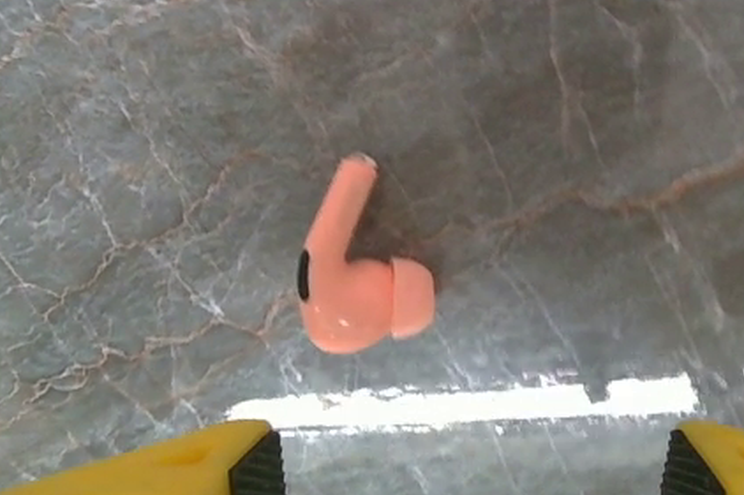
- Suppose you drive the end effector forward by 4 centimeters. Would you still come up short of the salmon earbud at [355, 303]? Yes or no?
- no
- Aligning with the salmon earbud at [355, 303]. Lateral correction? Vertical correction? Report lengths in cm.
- 1.9 centimeters to the left, 0.9 centimeters up
